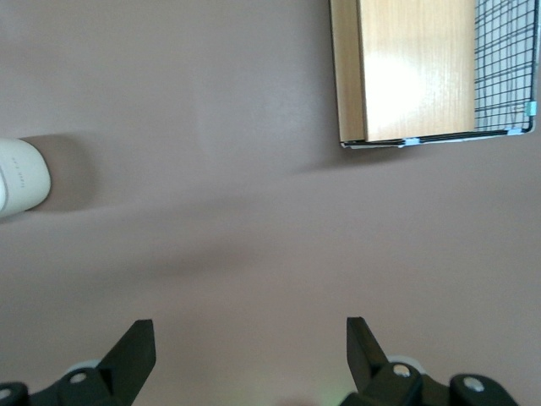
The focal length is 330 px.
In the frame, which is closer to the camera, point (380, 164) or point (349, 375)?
point (380, 164)

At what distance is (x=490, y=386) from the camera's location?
0.085 metres

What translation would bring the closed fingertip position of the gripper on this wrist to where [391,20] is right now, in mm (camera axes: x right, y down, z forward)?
(165, -294, 271)

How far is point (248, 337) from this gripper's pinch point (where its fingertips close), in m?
0.555

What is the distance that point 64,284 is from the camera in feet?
2.037

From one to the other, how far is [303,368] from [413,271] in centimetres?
30.4

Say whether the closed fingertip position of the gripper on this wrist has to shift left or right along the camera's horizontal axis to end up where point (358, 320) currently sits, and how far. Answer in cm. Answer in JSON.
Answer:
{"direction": "right", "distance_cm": 4.5}

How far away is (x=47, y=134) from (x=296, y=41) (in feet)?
1.548

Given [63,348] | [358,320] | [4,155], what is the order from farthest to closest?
[63,348], [4,155], [358,320]

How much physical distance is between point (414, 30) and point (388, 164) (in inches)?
9.71

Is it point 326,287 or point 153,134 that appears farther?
point 326,287

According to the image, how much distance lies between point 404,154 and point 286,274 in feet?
1.062

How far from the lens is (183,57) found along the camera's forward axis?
22.30 inches

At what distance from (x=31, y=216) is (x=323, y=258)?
553mm

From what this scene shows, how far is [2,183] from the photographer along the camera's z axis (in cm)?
46.4

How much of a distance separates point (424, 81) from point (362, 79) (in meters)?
0.087

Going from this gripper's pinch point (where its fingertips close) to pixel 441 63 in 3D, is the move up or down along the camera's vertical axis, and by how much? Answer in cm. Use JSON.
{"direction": "up", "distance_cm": 24.4}

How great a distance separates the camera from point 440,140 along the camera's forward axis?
364 mm

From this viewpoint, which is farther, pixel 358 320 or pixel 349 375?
pixel 349 375

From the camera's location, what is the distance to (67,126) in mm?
574

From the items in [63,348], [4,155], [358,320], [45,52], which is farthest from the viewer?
[63,348]

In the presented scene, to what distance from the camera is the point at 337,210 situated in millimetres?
628

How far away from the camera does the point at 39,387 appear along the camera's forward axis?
0.652m

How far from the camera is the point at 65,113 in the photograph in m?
0.570

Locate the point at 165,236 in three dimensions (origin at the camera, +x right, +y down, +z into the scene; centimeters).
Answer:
(-20.7, 6.2, 61.8)

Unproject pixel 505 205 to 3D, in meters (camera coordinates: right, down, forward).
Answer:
(0.462, 0.003, 0.646)

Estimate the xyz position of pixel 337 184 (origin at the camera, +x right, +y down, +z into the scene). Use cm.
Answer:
(12.0, -3.6, 62.0)
